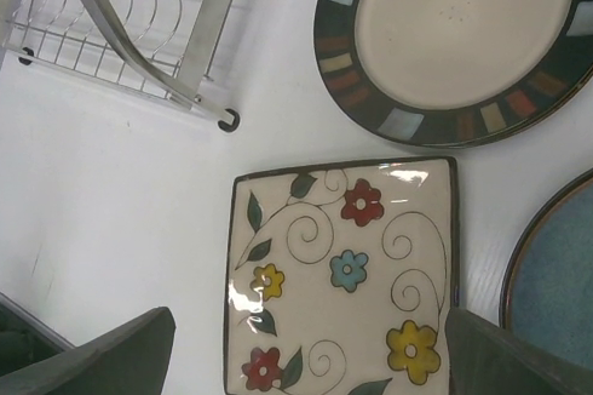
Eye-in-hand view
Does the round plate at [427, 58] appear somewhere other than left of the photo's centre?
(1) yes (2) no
(1) yes
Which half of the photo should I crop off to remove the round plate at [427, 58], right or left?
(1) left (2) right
(2) right
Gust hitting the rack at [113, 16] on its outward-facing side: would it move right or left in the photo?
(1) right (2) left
(1) right
